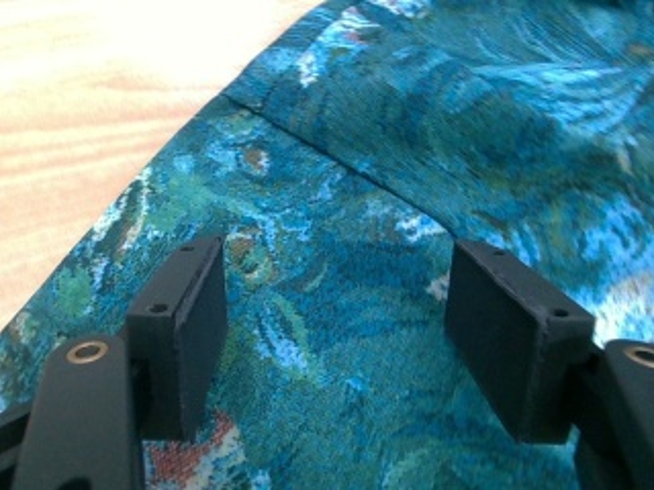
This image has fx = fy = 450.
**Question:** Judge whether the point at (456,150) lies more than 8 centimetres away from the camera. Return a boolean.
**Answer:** True

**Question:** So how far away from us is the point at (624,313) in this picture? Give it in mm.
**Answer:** 101

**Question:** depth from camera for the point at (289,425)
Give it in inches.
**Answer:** 3.3

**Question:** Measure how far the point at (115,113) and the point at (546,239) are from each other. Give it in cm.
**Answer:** 12.4

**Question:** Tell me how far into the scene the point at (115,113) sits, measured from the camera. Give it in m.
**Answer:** 0.129

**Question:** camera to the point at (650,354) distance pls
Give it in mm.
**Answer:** 67

